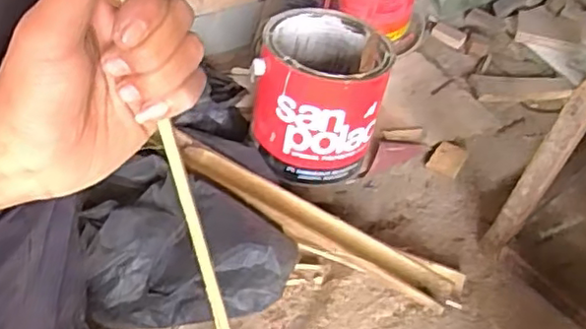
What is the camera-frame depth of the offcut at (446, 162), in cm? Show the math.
Edge pixels: (430, 151), (463, 166)
True size across the line of sight ≈ 4.7 cm
Size in pixels = sqrt((463 - 430)^2 + (166 - 151)^2) = 36 px
Focal length ≈ 630 px
Depth = focal length * true size / size in pixels = 630 * 4.7 / 36 = 82.2 cm
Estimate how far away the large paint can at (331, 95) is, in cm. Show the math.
Edge pixels: (322, 8), (322, 184)
True size across the line of sight ≈ 21.2 cm
Size in pixels = 184 - 8 = 176 px
Depth = focal length * true size / size in pixels = 630 * 21.2 / 176 = 75.9 cm
